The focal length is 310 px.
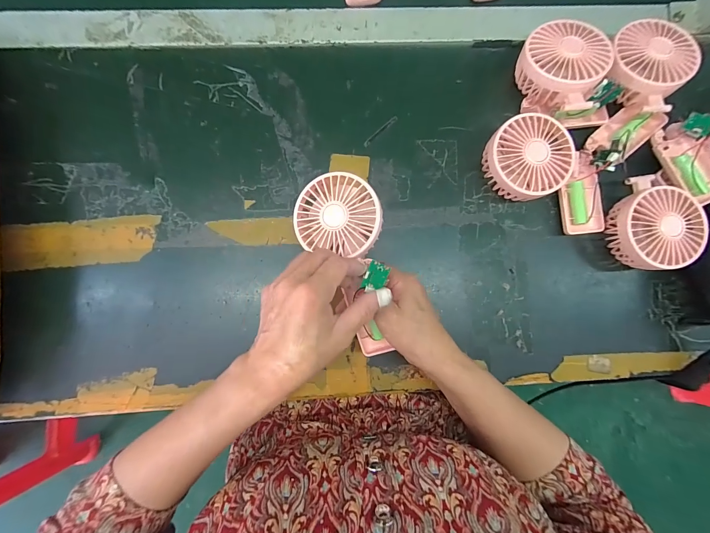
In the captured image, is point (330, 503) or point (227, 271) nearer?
point (330, 503)

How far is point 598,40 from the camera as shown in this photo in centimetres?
33.3

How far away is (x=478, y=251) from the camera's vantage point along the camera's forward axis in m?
0.360

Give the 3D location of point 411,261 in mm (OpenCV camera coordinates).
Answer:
(64, -5, 356)

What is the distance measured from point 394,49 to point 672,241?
366 millimetres

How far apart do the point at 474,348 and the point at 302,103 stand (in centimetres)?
33.9

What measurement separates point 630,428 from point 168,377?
1.548 m

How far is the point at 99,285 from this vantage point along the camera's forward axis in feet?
1.111

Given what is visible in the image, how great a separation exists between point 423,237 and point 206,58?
31.9 centimetres

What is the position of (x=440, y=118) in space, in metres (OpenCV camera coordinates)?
(0.100, -0.174, 0.368)

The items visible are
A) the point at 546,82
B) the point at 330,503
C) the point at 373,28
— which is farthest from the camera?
the point at 373,28

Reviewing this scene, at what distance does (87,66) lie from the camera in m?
0.349

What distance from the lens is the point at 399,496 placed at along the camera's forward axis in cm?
21.8

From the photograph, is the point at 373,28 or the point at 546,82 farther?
the point at 373,28

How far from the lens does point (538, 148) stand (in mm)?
323

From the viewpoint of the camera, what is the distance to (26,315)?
1.086 feet

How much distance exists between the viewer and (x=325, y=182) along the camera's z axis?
1.011ft

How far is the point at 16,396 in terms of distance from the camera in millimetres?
319

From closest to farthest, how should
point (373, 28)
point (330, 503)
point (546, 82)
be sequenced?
point (330, 503)
point (546, 82)
point (373, 28)

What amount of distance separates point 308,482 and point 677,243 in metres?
0.424

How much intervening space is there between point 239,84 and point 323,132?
10.9 centimetres

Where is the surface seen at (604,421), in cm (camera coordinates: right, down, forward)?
(92.3, 57.3, 116.4)
